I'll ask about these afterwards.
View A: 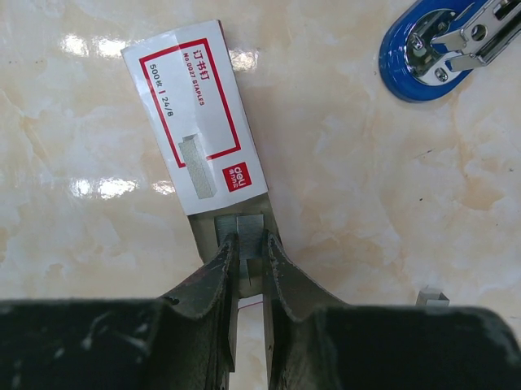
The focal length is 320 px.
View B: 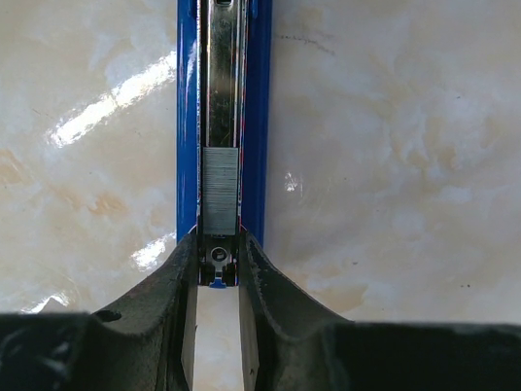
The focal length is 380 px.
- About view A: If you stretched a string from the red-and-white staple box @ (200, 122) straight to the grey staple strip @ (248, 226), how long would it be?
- 53 mm
